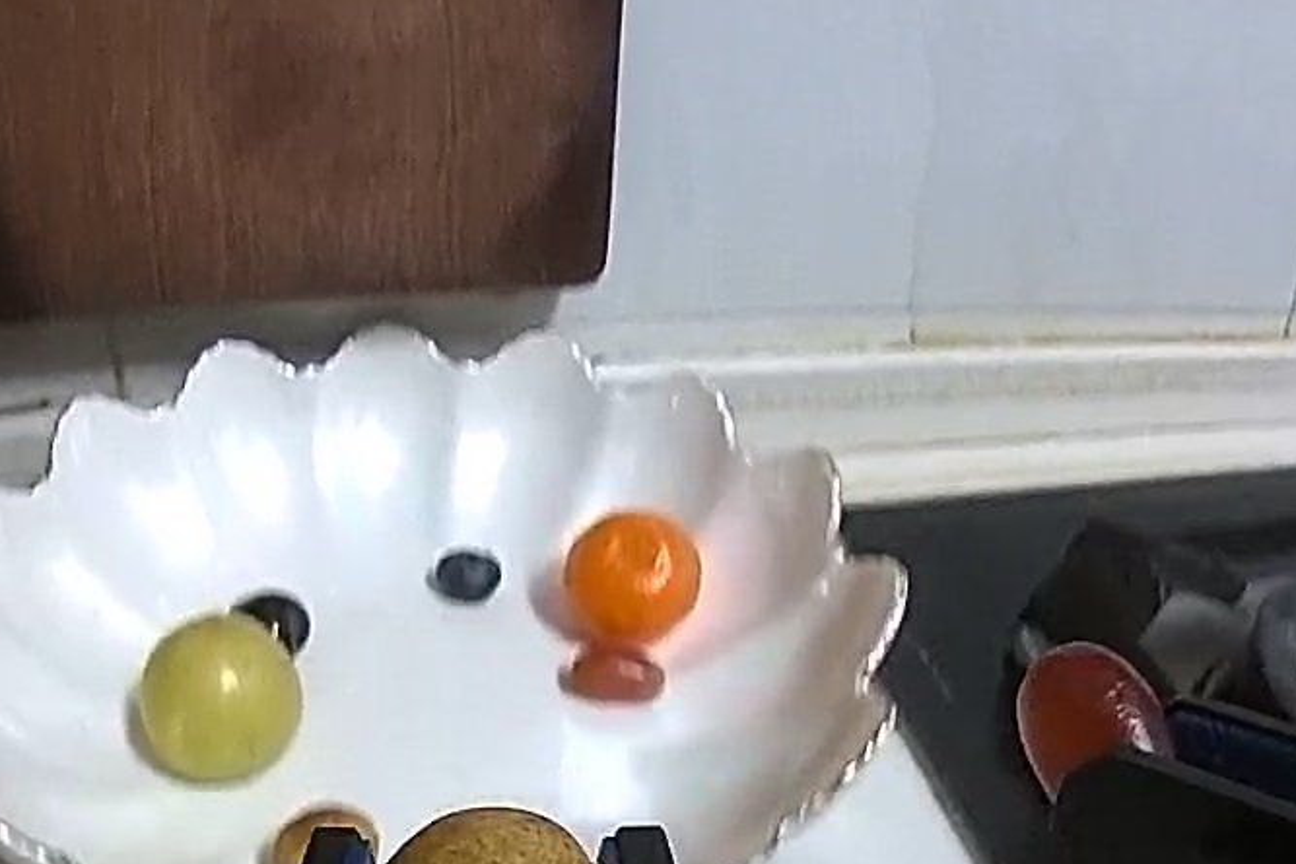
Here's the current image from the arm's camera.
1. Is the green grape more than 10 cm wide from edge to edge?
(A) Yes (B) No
B
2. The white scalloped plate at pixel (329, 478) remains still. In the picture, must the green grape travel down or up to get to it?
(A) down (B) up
B
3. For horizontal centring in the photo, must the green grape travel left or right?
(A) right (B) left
A
